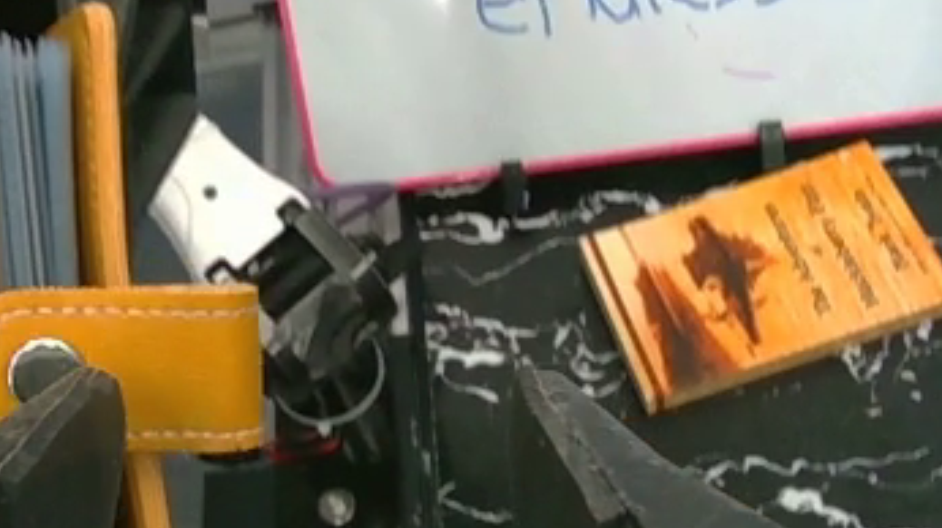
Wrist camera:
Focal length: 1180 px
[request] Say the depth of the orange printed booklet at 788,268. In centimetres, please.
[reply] about 64.6 cm
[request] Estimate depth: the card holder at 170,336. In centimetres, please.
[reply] about 15.2 cm
